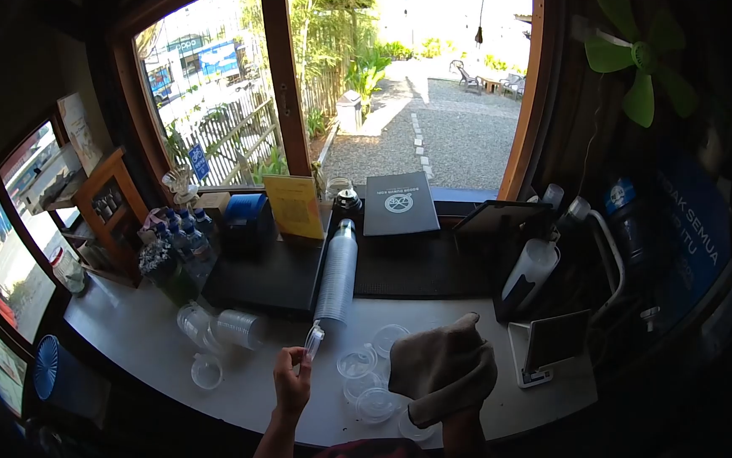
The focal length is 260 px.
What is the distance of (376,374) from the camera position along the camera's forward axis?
0.54 m

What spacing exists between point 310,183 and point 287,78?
1.125 feet

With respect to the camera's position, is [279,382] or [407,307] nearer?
[279,382]

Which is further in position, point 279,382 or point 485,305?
point 485,305

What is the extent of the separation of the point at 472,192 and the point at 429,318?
0.63m

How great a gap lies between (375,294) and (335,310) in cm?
16.9

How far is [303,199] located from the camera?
0.66 meters

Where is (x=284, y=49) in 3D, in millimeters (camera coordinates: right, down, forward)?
(-227, -506, 577)

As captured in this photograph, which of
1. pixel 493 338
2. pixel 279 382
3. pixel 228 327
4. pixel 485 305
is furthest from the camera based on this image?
pixel 485 305

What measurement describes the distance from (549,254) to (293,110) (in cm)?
83.2

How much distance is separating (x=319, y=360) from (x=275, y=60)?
83.3 centimetres

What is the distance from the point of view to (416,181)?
95.9 centimetres

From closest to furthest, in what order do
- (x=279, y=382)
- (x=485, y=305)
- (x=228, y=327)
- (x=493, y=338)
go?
(x=279, y=382) < (x=228, y=327) < (x=493, y=338) < (x=485, y=305)

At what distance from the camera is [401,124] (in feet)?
14.22

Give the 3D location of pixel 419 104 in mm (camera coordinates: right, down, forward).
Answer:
(1210, -2775, 5231)

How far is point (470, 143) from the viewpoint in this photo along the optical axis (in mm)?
3838

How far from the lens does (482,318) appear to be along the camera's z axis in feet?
2.18

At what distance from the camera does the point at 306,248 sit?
2.461 feet

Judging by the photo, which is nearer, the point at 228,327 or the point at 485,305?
the point at 228,327

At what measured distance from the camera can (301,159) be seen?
0.84 metres

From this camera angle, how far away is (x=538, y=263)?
0.52 meters

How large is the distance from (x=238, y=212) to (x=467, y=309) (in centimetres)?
73.6

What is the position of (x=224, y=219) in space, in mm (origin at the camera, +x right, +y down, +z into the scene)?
(-435, -26, 710)
